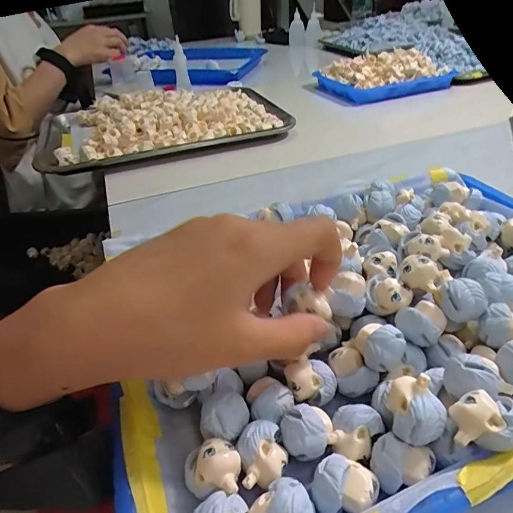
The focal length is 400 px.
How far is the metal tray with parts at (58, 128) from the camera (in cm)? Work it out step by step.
Opposite edges: (33, 158), (294, 116)
True size ≈ 40.2 cm
Size in the image = sqrt((294 - 33)^2 + (158 - 116)^2) = 264 px
Distance from the camera = focal length * true size / size in the image = 400 * 40.2 / 264 = 60.9 cm
